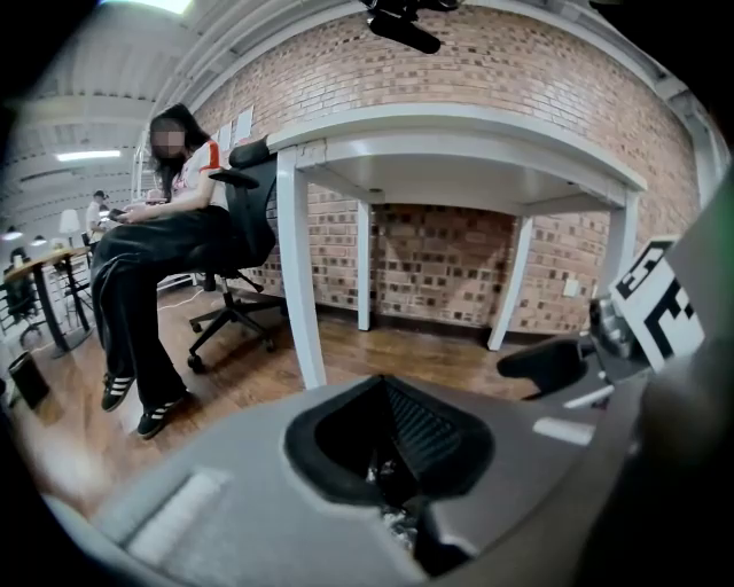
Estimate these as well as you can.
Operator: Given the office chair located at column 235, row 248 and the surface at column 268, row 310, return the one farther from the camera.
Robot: It's the surface at column 268, row 310.
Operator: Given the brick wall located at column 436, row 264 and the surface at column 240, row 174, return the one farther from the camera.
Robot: It's the brick wall located at column 436, row 264.
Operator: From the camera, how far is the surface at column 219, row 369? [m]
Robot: About 0.553 meters from the camera.
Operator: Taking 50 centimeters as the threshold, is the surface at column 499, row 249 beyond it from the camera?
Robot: yes
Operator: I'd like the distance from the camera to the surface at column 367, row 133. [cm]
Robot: The depth is 23.3 centimeters.
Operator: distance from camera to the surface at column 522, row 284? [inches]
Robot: The surface at column 522, row 284 sits about 27.3 inches away.
